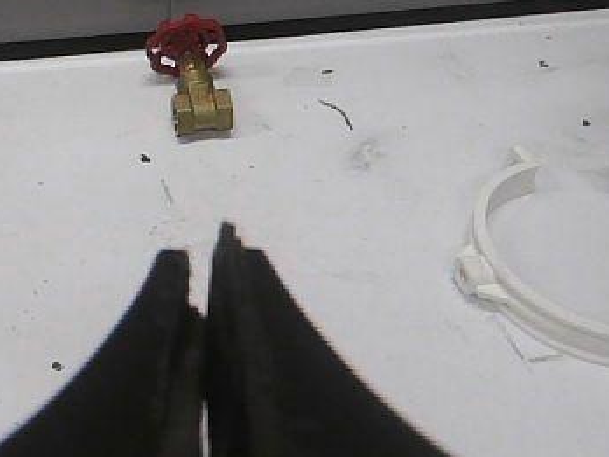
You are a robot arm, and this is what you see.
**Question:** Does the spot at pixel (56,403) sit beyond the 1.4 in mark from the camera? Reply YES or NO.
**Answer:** YES.

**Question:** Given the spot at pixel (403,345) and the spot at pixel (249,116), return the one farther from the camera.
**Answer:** The spot at pixel (249,116), I'd say.

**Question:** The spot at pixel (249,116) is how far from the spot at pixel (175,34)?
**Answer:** I'd say 2.7 in.

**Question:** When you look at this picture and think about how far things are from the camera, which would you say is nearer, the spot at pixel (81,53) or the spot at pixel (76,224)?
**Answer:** The spot at pixel (76,224), it seems.

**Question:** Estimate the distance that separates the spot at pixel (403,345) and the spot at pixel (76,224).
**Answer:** They're about 6.9 in apart.

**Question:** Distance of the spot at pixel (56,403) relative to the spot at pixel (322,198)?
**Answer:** They're about 15.5 in apart.

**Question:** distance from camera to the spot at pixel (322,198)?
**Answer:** 18.7 in, roughly.

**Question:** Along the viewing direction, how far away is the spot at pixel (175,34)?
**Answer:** 20.0 in.

